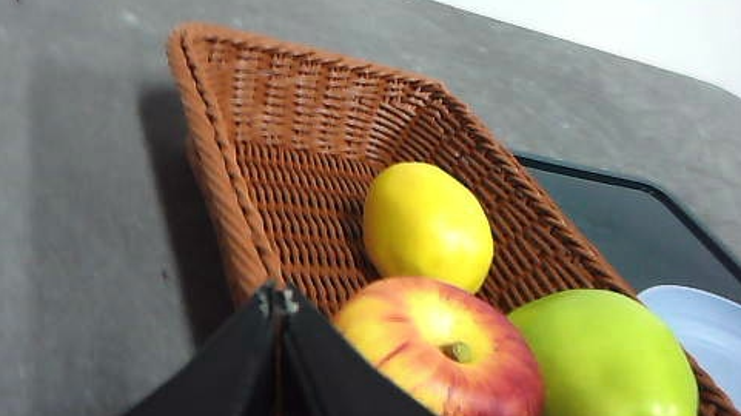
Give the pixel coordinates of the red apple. (x=444, y=353)
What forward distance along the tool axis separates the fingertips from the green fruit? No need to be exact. 9 cm
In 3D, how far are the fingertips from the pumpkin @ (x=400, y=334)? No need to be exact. not in frame
